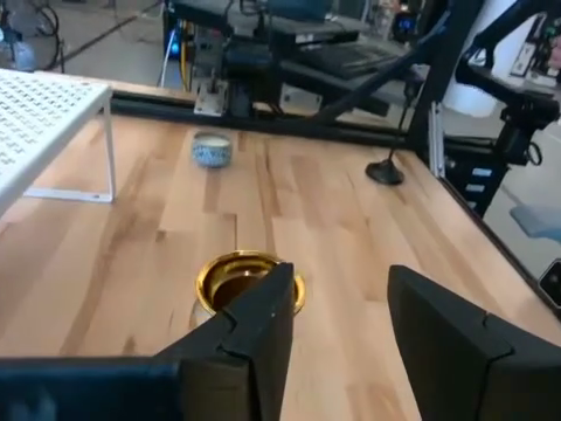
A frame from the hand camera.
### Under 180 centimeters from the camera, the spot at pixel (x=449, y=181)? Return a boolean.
true

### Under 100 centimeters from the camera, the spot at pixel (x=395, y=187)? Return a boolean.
true

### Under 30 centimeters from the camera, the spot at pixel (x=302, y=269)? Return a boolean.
false

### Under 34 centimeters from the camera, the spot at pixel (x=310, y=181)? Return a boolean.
false

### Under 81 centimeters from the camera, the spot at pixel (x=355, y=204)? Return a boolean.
true

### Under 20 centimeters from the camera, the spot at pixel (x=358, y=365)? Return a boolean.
false

